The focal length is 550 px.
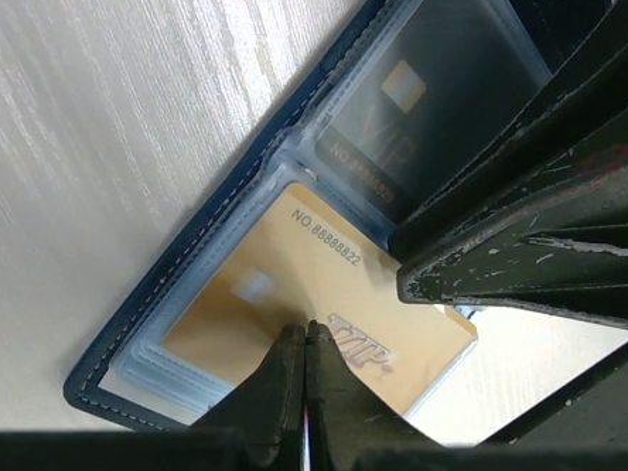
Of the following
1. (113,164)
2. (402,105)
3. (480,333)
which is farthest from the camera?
(480,333)

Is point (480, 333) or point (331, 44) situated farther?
point (480, 333)

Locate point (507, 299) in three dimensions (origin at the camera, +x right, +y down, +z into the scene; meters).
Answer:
(0.049, 0.016, 0.139)

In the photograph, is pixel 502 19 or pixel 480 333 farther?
pixel 480 333

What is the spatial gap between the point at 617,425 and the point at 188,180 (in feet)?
0.85

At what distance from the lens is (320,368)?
0.349ft

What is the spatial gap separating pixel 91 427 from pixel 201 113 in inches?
3.37

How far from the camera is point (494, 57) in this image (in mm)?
148

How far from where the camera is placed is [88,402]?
0.14 metres

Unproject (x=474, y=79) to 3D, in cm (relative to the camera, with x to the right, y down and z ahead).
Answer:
(4.2, -4.0, 14.7)

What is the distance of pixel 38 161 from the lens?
11.2 centimetres

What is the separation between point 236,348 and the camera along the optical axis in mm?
145

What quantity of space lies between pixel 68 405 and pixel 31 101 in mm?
74

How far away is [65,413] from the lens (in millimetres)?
135

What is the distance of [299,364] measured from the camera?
11.1cm

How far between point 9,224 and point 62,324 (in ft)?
0.09

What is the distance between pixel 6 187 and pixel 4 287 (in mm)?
23

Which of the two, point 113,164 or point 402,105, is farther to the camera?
point 402,105

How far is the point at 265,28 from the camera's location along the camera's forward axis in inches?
4.89

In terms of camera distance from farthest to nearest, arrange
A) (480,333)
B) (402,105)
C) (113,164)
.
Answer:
(480,333), (402,105), (113,164)

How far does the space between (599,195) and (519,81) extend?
5.4 cm

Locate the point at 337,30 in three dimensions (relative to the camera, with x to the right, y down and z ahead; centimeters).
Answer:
(0.5, -4.8, 13.2)

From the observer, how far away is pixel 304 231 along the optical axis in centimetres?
13.8
